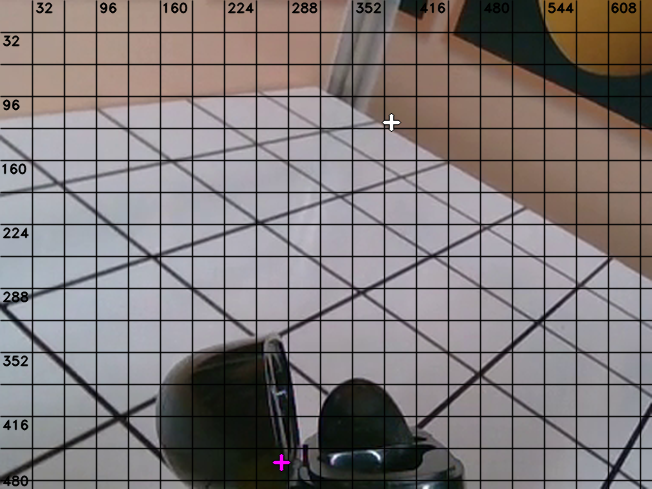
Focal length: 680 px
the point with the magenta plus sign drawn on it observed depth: 0.08 m
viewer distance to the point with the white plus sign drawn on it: 0.85 m
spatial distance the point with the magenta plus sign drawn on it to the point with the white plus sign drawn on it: 0.79 m
